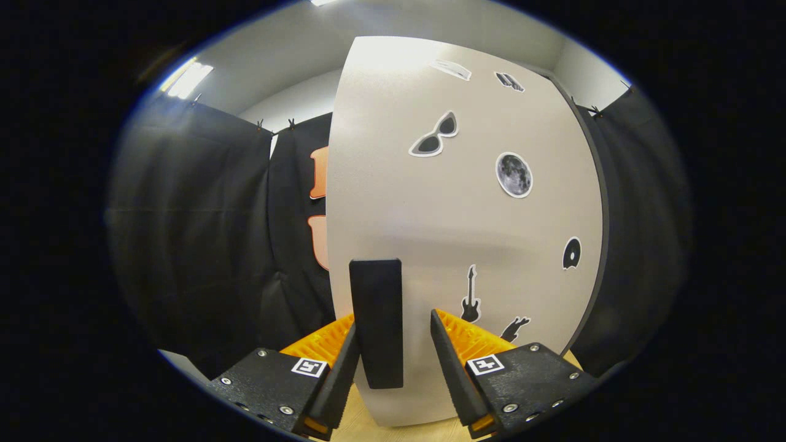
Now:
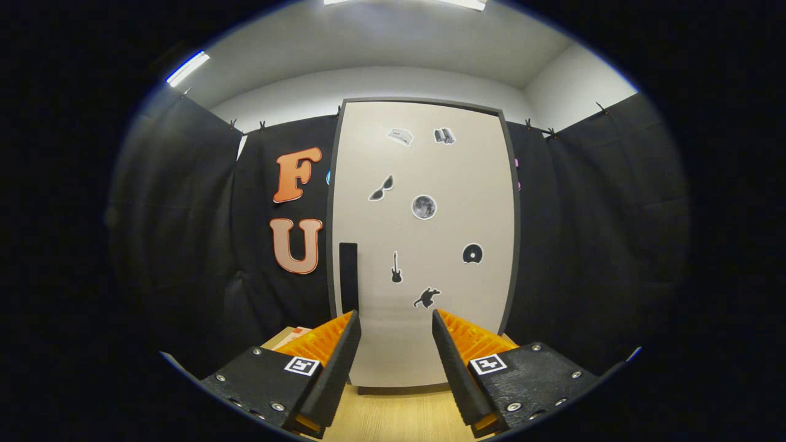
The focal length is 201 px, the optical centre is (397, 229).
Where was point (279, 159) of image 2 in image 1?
[312, 154]
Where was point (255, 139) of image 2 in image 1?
[287, 137]
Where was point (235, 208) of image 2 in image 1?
[271, 207]
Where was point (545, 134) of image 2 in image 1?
[591, 112]
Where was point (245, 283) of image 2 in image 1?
[284, 287]
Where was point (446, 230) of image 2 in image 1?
[547, 213]
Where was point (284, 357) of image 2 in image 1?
on the gripper
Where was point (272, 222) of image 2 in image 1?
[310, 220]
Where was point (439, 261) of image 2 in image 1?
[537, 267]
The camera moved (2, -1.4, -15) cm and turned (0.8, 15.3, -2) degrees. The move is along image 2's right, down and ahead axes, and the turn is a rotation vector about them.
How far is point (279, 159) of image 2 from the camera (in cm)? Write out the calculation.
Match in image 1: (312, 154)
Lens distortion: too large to triangulate
Depth ≈ 92.9 cm
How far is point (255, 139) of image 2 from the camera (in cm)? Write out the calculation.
Match in image 1: (287, 137)
Lens distortion: too large to triangulate
Depth ≈ 94.3 cm
